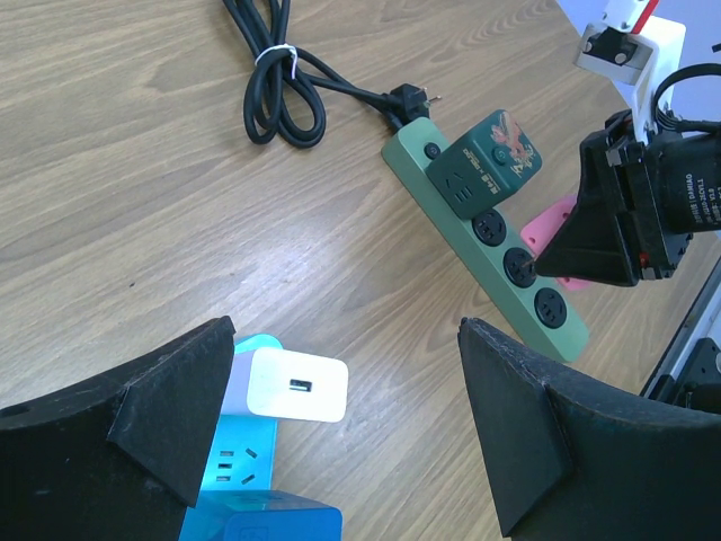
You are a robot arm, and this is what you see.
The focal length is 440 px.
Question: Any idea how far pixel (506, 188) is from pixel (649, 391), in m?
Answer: 0.299 m

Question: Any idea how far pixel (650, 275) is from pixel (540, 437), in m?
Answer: 0.232 m

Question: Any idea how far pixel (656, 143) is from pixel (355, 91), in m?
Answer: 0.225 m

